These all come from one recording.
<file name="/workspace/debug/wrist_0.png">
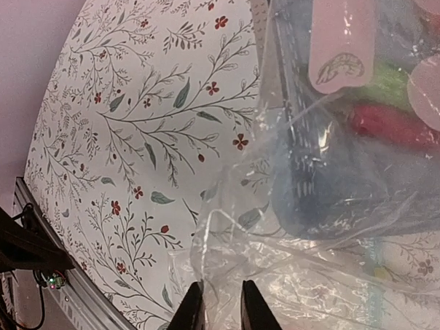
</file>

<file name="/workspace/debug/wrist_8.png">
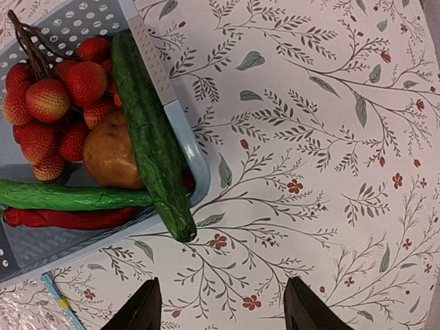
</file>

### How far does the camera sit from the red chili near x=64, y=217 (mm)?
It's 209 millimeters away.

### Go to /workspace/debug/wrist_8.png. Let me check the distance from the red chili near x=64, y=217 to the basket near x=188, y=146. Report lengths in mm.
They're about 161 millimeters apart.

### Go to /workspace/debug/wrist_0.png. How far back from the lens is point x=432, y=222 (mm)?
The camera is 135 millimeters from point x=432, y=222.

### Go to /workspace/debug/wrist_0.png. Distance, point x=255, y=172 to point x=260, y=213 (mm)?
My estimate is 35 millimeters.

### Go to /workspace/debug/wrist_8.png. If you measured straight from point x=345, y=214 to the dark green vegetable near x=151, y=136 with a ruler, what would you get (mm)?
They're about 202 millimeters apart.

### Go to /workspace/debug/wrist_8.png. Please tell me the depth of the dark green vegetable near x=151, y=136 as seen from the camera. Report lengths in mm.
About 146 millimeters from the camera.

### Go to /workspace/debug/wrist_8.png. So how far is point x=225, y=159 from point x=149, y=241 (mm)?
Roughly 110 millimeters.

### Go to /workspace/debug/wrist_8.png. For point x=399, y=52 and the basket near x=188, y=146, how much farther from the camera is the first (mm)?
The gap is 90 millimeters.

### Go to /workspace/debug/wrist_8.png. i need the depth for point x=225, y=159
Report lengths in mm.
Approximately 234 millimeters.

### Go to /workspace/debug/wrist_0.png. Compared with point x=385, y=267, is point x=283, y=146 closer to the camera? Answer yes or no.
yes

